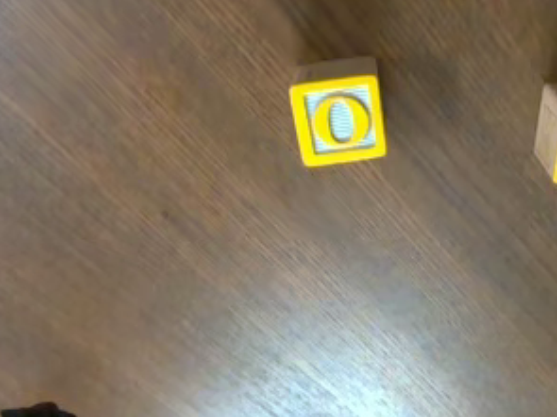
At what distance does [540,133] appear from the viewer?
23.3 centimetres

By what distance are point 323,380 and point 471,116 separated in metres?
0.15

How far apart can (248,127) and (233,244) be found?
5.5 centimetres

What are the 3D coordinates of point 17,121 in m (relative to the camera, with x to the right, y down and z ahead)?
(-0.102, -0.035, 0.265)

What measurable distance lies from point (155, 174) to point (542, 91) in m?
0.16

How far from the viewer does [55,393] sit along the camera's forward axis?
32.7 cm

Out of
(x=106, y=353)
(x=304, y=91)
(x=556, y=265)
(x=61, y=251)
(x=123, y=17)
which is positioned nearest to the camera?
(x=304, y=91)

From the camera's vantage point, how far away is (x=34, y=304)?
304mm

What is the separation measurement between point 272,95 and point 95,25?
0.07 metres

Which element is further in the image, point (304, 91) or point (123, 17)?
point (123, 17)

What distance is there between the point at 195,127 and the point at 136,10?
4.8 cm

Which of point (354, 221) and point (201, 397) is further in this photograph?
point (201, 397)

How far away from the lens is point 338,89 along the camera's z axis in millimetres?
210

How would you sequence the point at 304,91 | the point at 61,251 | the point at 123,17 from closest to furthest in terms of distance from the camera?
the point at 304,91 < the point at 123,17 < the point at 61,251

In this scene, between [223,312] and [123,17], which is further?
[223,312]

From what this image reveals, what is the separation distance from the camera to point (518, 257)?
0.27 metres

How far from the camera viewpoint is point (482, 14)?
224mm

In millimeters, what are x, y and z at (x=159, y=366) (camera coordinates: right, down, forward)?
(-57, 78, 313)

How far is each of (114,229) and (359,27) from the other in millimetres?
137

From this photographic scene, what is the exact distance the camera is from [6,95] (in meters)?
0.26

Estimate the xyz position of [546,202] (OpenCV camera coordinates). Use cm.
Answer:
(11.6, -0.3, 25.2)

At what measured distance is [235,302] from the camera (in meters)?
0.29

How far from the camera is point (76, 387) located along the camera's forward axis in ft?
1.06
